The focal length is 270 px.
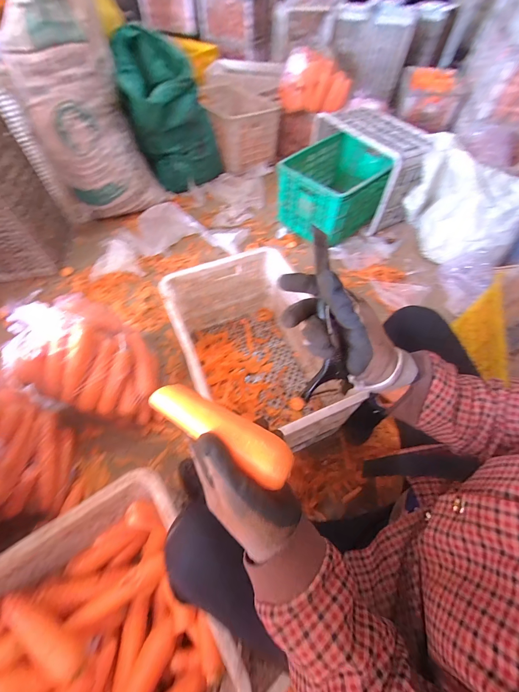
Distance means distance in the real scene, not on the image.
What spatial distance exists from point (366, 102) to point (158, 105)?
3.399 feet

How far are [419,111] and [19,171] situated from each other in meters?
2.318

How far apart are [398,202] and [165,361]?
4.032ft

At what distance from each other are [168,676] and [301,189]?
57.20 inches

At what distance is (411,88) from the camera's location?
6.384ft

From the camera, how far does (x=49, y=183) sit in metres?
1.162

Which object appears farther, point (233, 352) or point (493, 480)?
point (233, 352)

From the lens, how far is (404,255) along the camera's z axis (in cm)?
122.9

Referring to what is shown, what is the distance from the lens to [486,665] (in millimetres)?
181

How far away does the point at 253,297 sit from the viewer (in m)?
0.961

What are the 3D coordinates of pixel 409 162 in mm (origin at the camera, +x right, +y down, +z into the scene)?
(591, -722, 1079)

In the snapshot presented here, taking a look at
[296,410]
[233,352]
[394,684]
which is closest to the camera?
[394,684]

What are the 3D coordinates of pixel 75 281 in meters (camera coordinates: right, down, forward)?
(-0.722, -0.252, 1.076)

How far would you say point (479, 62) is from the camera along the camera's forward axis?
1672mm

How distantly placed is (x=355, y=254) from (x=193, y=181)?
911 mm

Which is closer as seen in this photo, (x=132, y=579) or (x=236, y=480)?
(x=236, y=480)

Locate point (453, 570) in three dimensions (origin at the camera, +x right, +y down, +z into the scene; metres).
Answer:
(0.176, 0.203, 0.249)

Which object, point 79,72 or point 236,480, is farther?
point 79,72

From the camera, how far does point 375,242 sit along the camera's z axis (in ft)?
4.181

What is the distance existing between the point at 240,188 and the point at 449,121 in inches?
60.35

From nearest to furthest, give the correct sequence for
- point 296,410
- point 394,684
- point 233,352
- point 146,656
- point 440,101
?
point 394,684, point 146,656, point 296,410, point 233,352, point 440,101

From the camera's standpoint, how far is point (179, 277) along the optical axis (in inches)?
29.88

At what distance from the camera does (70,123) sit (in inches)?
39.63
